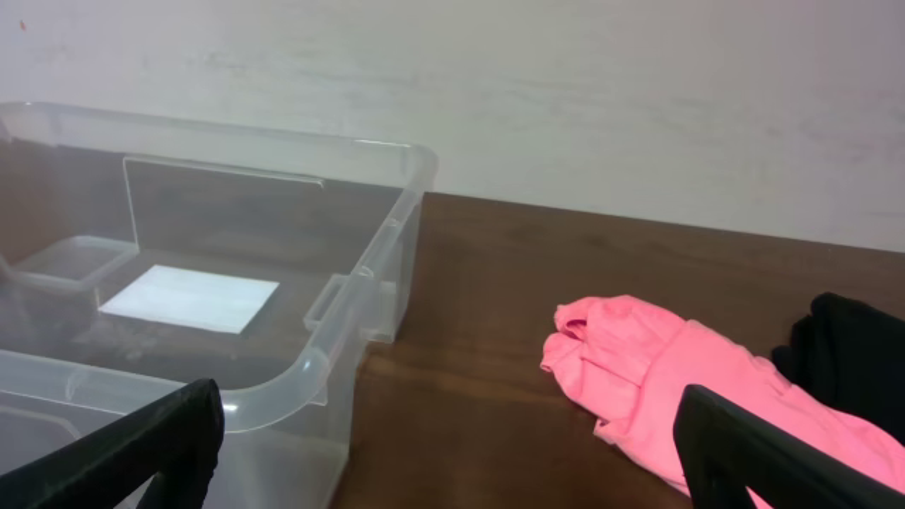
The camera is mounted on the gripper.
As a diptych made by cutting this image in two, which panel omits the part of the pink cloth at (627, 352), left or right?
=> left
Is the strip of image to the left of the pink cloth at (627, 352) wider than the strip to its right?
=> yes
